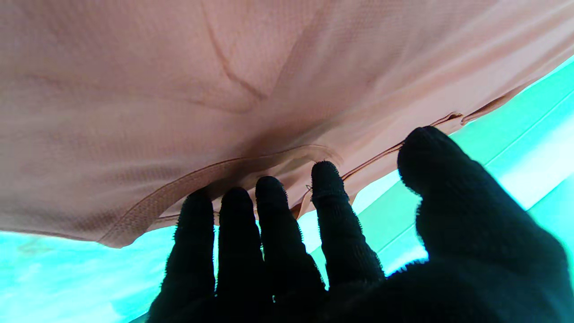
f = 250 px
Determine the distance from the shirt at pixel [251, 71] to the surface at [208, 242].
Estimated: 0.072 m.
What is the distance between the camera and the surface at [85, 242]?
Close to 0.123 m.
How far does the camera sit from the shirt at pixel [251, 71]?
Roughly 0.083 m.
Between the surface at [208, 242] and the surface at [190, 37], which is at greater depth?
Looks like the surface at [208, 242].
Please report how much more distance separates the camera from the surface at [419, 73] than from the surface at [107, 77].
My estimate is 0.077 m.
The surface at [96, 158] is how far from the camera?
Roughly 0.082 m.
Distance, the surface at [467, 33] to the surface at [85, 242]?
Just about 0.228 m.
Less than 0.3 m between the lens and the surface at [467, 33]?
yes
